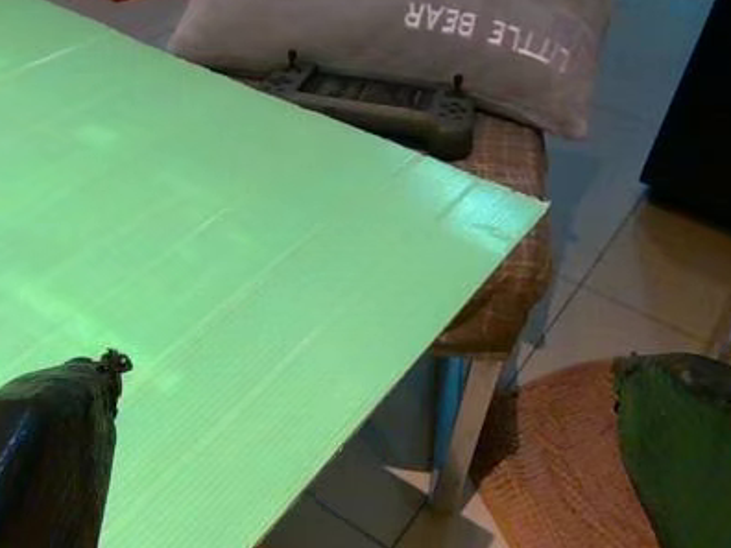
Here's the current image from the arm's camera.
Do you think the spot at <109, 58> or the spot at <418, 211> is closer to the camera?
spot at <418, 211>
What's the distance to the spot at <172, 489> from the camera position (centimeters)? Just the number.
25
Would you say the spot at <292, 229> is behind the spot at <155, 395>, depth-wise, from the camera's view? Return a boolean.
True
